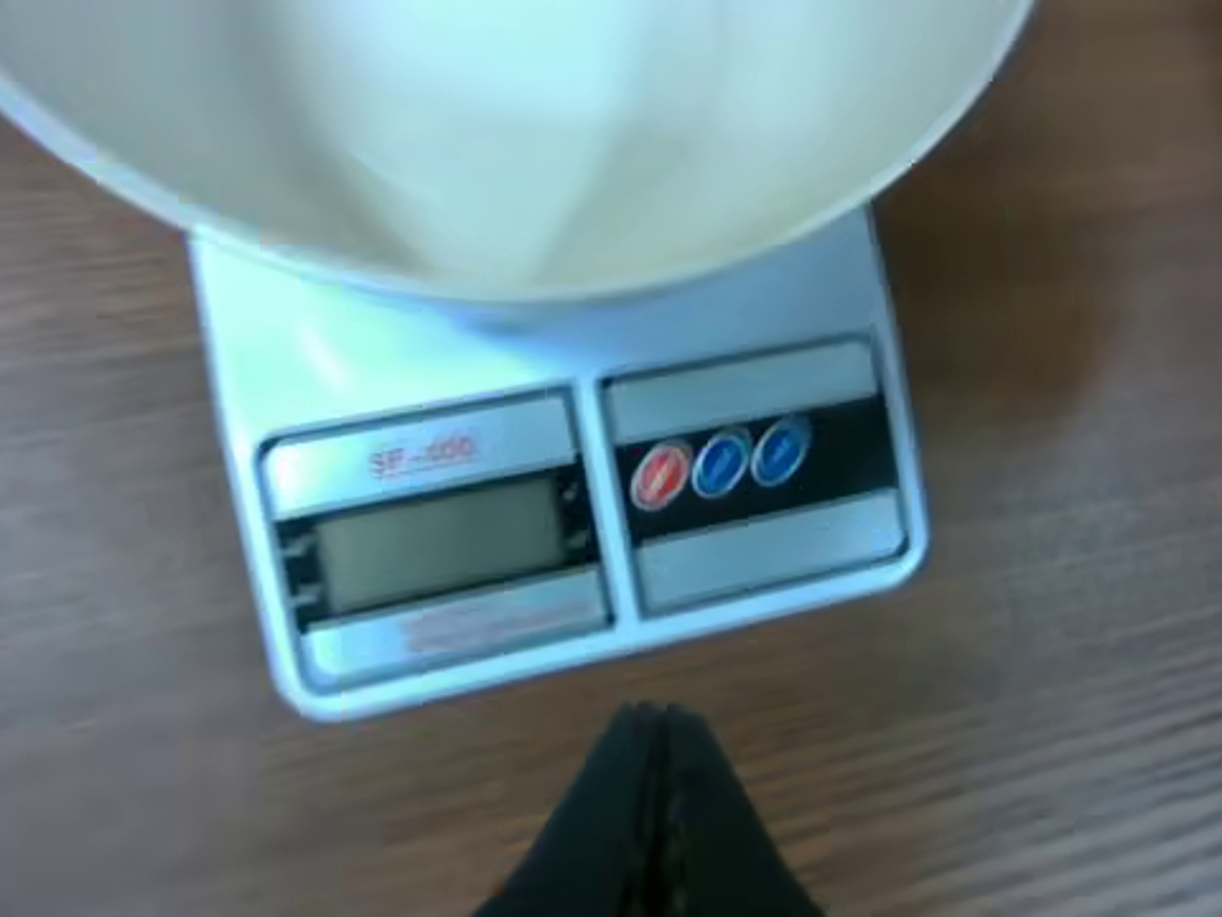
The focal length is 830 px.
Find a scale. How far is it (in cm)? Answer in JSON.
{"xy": [579, 551], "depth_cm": 18.5}
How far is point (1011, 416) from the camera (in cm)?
22.7
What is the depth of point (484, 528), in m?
0.180
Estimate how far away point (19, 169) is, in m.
0.189
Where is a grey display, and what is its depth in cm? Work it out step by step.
Location: (436, 546)
Edges: (321, 567), (558, 522)
Apparent span = √((558 - 321)² + (567 - 522)²) = 241 px
Physical span ≈ 5.1 cm
Distance = focal length · physical span / apparent span = 830 · 5.1 / 241 = 17.6 cm
